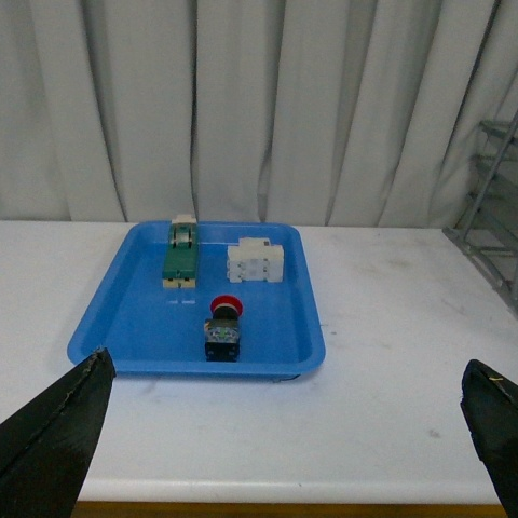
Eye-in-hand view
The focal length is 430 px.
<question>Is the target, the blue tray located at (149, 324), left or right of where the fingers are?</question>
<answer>Left</answer>
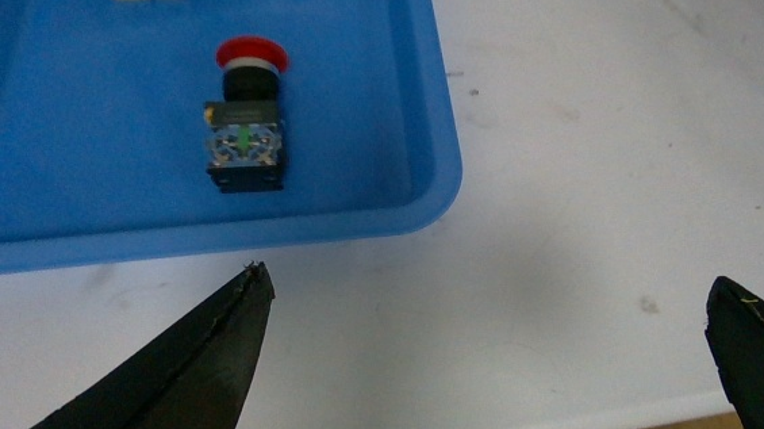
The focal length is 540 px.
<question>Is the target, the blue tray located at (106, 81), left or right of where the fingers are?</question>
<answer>Left</answer>
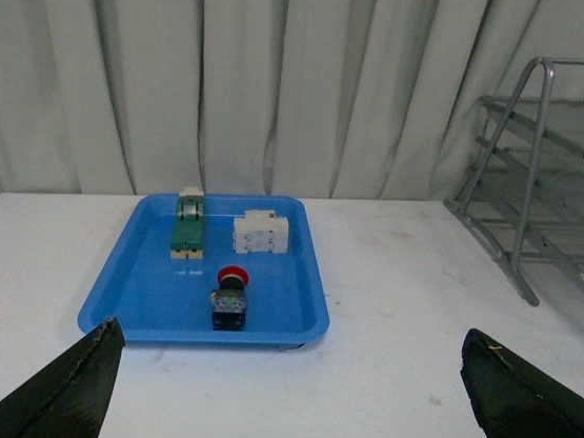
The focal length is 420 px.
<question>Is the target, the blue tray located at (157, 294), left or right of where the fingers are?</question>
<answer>Left</answer>
